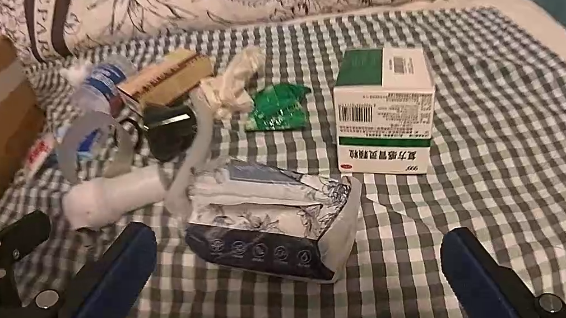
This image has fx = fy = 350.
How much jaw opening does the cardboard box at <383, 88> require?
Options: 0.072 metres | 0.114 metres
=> 0.072 metres
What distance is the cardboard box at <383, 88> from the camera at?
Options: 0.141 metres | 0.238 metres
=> 0.238 metres
